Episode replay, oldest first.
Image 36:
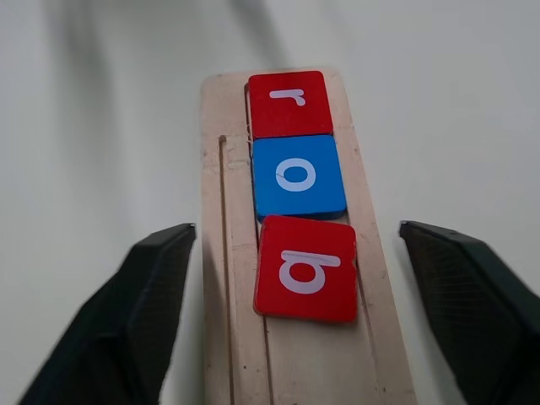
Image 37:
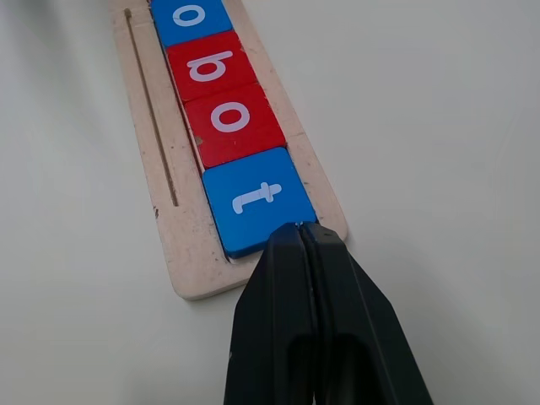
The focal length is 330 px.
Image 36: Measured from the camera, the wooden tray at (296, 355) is 9.5 cm away.
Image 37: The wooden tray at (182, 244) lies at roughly 10.6 cm from the camera.
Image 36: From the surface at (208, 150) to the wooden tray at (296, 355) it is 7.8 cm.
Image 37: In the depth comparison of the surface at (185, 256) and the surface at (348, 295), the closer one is the surface at (348, 295).
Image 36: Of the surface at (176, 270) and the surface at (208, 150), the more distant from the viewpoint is the surface at (208, 150).
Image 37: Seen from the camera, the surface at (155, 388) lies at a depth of 9.6 cm.
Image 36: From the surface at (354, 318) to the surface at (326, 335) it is 1.0 cm.
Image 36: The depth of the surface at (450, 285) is 7.7 cm.
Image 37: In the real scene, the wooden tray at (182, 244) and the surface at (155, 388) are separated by 4.2 cm, point to point.
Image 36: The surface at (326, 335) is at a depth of 9.7 cm.
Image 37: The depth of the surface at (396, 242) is 11.3 cm.
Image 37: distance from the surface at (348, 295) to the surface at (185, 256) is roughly 5.7 cm
